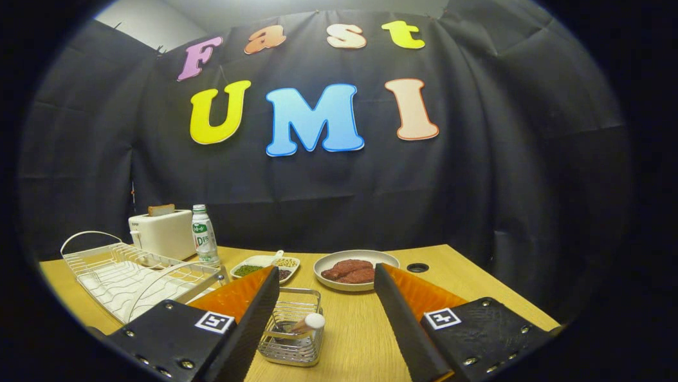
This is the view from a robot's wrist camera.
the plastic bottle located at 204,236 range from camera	44.8 cm
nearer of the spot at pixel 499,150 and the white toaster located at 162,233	The white toaster located at 162,233
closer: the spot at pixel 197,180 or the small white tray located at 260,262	The small white tray located at 260,262
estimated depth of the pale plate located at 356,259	49.3 cm
